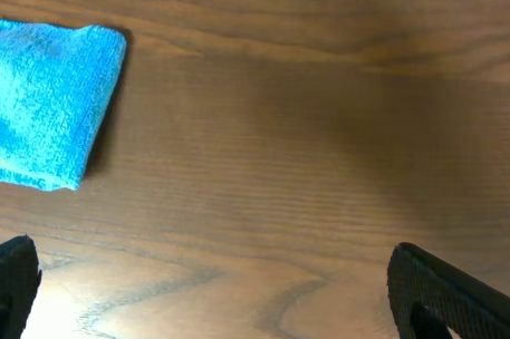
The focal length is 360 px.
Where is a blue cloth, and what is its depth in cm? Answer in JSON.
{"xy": [20, 76], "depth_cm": 26.7}
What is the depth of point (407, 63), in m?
0.323
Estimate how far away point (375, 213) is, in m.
0.294
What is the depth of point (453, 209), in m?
0.296
